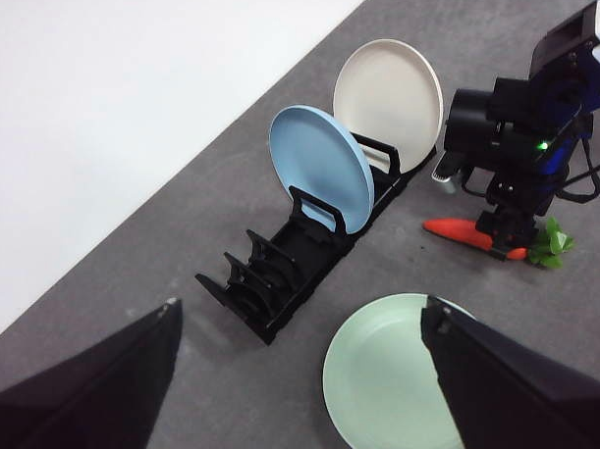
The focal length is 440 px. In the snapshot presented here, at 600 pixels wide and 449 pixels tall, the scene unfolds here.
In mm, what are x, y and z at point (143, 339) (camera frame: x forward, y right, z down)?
(104, -36, 27)

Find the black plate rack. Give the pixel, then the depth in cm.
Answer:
[277,281], 64.8 cm

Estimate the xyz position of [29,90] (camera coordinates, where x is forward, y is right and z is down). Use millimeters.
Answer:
(690, -414, -206)

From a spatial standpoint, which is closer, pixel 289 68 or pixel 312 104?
pixel 312 104

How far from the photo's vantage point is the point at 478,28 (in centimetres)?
88.7

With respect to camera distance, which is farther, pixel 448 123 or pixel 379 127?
pixel 379 127

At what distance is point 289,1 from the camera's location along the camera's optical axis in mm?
953

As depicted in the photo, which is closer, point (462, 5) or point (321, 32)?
point (462, 5)

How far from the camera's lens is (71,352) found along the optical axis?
72.7 cm

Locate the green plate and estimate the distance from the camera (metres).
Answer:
[399, 379], 0.530 metres

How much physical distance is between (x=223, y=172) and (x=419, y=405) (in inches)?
22.41

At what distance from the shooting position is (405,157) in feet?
2.237

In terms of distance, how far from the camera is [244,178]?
0.852 metres

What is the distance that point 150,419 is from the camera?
0.361ft

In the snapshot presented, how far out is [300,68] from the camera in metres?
1.014

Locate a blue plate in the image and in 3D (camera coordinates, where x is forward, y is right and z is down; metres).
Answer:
(320, 167), at (0.659, 0.031, -0.085)

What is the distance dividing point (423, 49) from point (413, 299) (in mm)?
572

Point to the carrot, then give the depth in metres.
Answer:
(452, 228), 0.606 metres

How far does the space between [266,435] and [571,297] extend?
396 millimetres

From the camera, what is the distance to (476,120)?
0.415 meters

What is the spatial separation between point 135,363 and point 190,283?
0.654m

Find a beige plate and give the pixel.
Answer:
(389,89)
